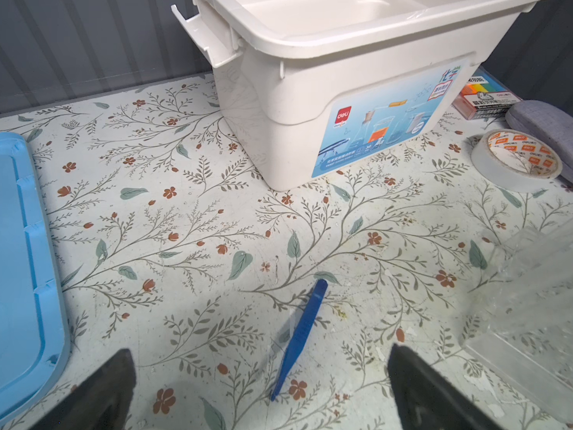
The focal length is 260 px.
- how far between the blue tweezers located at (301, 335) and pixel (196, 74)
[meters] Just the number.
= 0.451
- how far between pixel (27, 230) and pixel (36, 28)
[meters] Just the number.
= 0.295
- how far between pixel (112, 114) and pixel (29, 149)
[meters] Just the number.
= 0.115
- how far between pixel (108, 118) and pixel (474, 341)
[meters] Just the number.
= 0.501
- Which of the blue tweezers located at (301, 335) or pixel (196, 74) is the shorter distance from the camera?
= blue tweezers located at (301, 335)
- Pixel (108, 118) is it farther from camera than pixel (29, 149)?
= Yep.
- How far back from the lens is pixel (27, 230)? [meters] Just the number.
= 0.249
